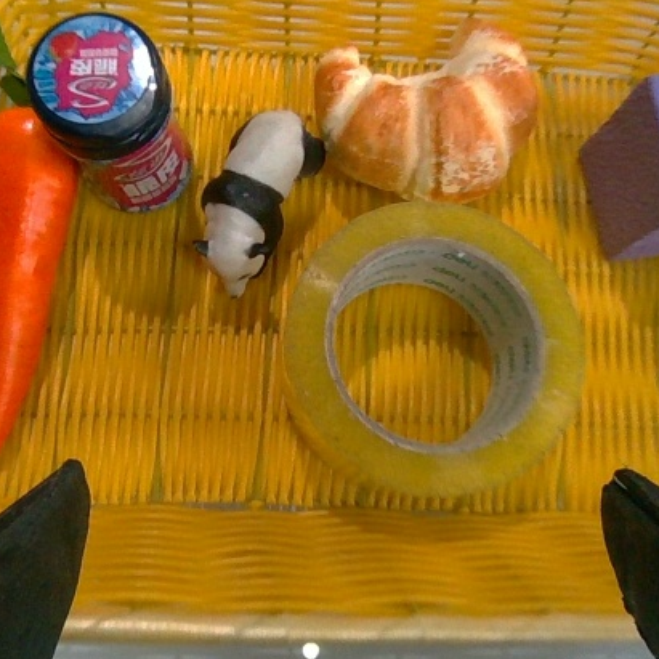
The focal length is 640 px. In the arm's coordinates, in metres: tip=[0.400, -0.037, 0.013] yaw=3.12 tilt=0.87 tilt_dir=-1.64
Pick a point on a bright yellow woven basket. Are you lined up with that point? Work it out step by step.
Bright yellow woven basket: pixel (170, 427)
Spot straight below the gripper: (272, 540)
Offset right in the image: about -0.042 m
Offset up in the image: about 0.045 m
Image right, in the arm's axes = (cos(yaw), sin(yaw)) = (cos(3.12), sin(3.12)) = (-1.000, 0.022)
Image up, in the arm's axes = (-sin(yaw), cos(yaw)) = (-0.022, -1.000)
Move = offset right * image right + offset up * image up = -0.042 * (-1.000, 0.022) + 0.045 * (-0.022, -1.000) = (0.041, -0.046) m
Target = tip + move = (0.400, -0.037) + (0.041, -0.046) = (0.441, -0.083) m
Length of the move = sqrt(0.041^2 + (-0.046)^2) = 0.062 m
Lined up (within 0.02 m)? 0.062 >= 0.02, so no
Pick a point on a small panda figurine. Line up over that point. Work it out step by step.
Small panda figurine: pixel (249, 201)
Spot straight below the gripper: (272, 540)
Offset right in the image: about -0.015 m
Offset up in the image: about 0.121 m
Image right, in the arm's axes = (cos(yaw), sin(yaw)) = (cos(3.12), sin(3.12)) = (-1.000, 0.022)
Image up, in the arm's axes = (-sin(yaw), cos(yaw)) = (-0.022, -1.000)
Move = offset right * image right + offset up * image up = -0.015 * (-1.000, 0.022) + 0.121 * (-0.022, -1.000) = (0.012, -0.121) m
Target = tip + move = (0.400, -0.037) + (0.012, -0.121) = (0.412, -0.158) m
Length of the move = sqrt(0.012^2 + (-0.121)^2) = 0.122 m
Lined up to begin with (within 0.02 m)? 0.122 >= 0.02, so no
